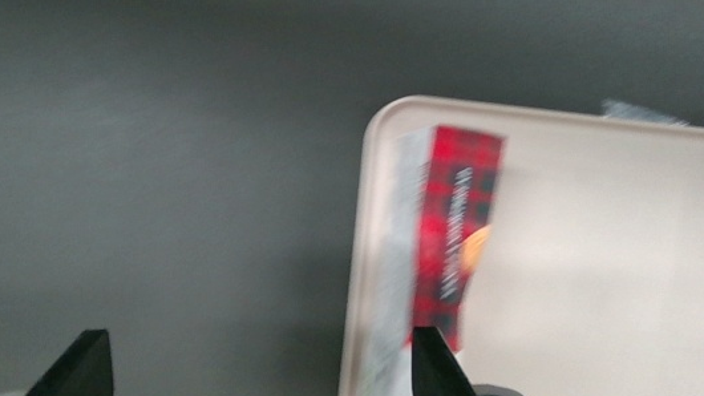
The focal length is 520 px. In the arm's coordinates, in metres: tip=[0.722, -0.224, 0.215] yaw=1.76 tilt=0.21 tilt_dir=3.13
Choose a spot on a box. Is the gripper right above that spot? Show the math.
Box: pixel (457, 226)
Where the gripper would land: (265, 252)
Gap right in the picture ≈ 0.098 m
Gap up in the picture ≈ 0.024 m
Picture right, in the arm's axes = (cos(yaw), sin(yaw)) = (cos(1.76), sin(1.76)) = (-0.188, 0.982)
Picture up, in the arm's axes = (-sin(yaw), cos(yaw)) = (-0.982, -0.188)
Move = gap right × picture right + gap up × picture up = 0.098 × (-0.188, 0.982) + 0.024 × (-0.982, -0.188) = (-0.042, 0.092) m
New position = tip + move = (0.722, -0.224) + (-0.042, 0.092) = (0.680, -0.132) m
Length of the move = √((-0.042)² + 0.092²) = 0.101 m
Lined up (within 0.02 m)? 0.101 ≥ 0.02, so no
